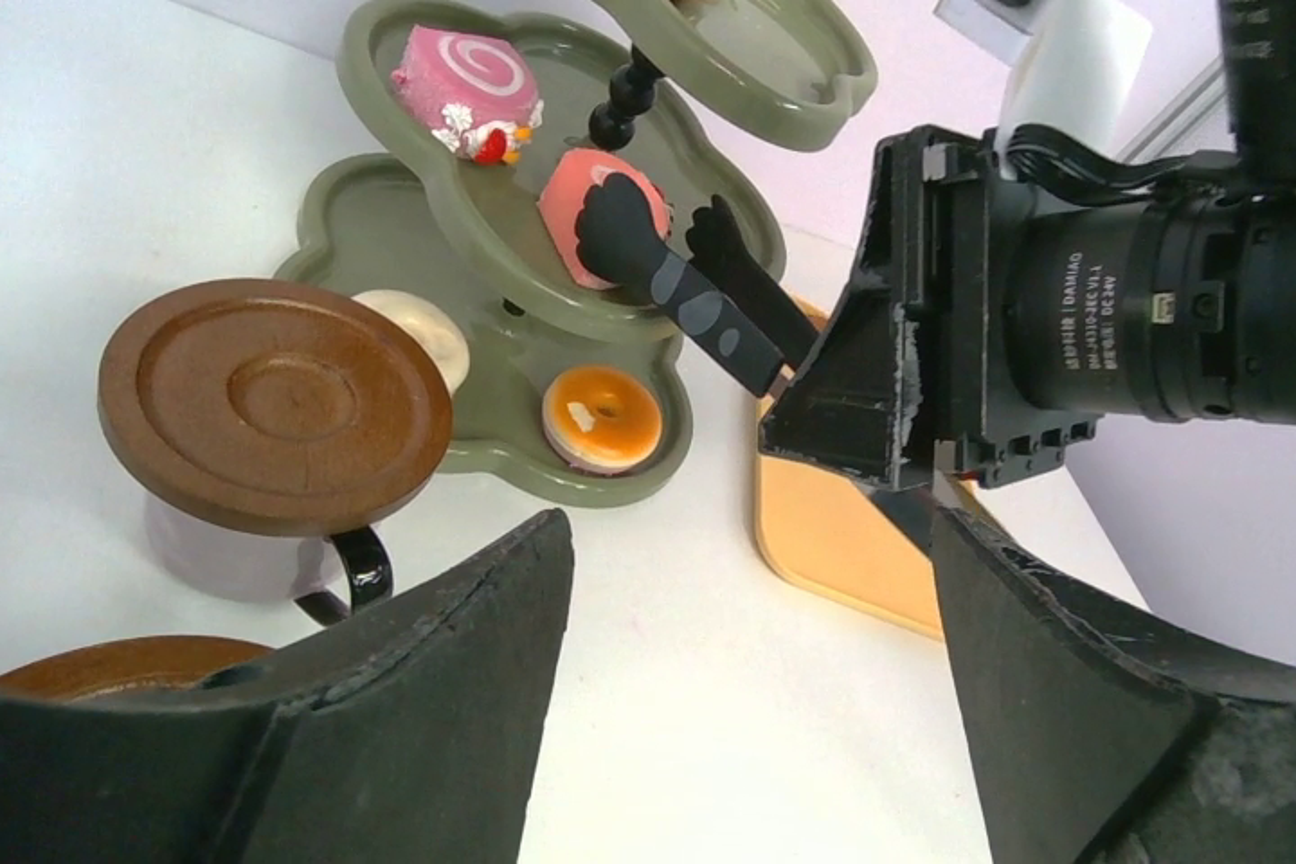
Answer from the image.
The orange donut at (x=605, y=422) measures 7 centimetres across.
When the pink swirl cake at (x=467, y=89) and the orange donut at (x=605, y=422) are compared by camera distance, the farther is the orange donut.
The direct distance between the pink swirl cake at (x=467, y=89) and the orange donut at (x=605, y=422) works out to 18 centimetres.
